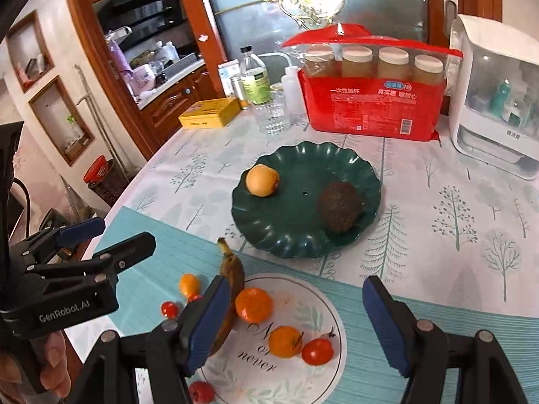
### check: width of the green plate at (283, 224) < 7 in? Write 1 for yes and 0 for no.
0

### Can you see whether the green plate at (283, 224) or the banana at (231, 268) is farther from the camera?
The green plate.

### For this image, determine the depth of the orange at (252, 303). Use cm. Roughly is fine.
About 26 cm.

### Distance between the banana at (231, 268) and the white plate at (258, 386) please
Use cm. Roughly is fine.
About 16 cm.

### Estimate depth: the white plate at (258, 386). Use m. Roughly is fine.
About 0.23 m.

